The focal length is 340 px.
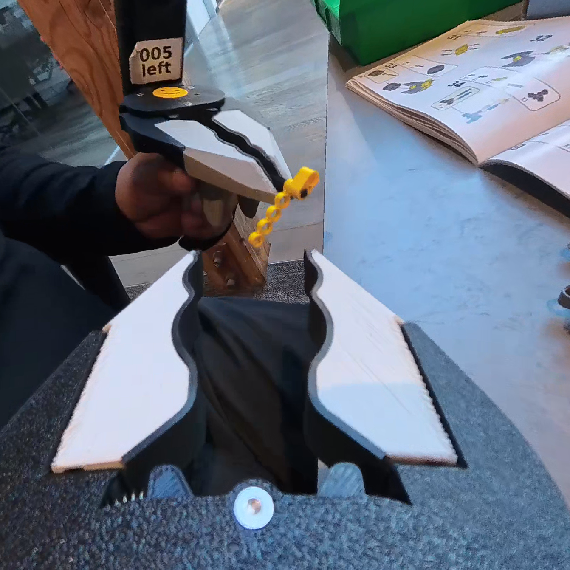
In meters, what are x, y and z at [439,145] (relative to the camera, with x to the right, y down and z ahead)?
(0.106, -0.096, 0.248)

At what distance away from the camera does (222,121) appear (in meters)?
0.222

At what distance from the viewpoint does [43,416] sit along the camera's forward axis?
6.5cm

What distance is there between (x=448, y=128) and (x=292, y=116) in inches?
73.47

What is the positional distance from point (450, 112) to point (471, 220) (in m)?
0.088

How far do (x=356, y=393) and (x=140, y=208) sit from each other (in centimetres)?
27.2

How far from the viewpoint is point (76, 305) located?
237 mm

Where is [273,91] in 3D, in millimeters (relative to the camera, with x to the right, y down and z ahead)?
(-80, -1244, 2218)

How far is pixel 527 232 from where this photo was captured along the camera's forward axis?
0.184 metres

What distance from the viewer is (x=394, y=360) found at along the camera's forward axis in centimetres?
8.6

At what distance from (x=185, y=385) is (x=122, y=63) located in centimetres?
26.0

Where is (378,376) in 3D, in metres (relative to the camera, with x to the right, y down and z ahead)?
(0.021, 0.021, 0.081)

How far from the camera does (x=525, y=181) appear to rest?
205 mm

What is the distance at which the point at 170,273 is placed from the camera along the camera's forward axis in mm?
114

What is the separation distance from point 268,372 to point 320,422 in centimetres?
12.1

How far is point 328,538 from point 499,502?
3.1 centimetres

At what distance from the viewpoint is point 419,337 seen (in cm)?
9.4

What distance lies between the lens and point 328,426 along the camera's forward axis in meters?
0.070
